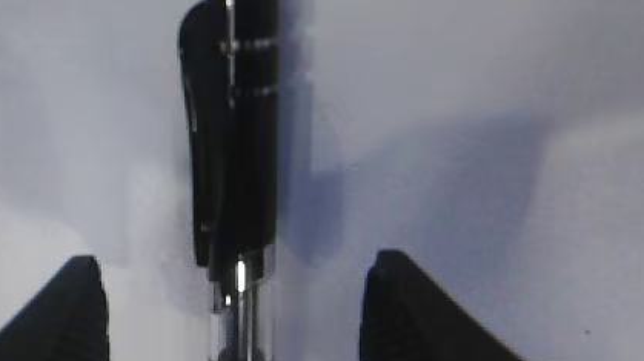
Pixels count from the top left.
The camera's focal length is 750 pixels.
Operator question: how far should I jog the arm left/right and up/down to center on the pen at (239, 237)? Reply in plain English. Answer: Move 1 mm right and 4 mm up to align with the pen at (239, 237).
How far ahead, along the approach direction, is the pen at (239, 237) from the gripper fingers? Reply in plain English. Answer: Approximately 5 mm.
